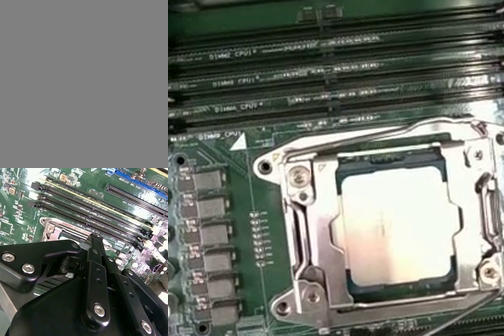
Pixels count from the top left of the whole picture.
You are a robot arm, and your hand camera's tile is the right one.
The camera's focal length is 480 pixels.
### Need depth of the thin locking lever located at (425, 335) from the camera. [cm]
Around 19.2 centimeters.

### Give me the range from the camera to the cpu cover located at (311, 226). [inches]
About 7.2 inches from the camera.

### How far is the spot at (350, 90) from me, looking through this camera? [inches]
It's 7.3 inches away.

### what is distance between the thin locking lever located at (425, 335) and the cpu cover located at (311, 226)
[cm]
My estimate is 6.3 centimeters.

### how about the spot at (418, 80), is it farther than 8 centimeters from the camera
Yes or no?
yes

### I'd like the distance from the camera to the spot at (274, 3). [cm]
Around 18.2 centimeters.

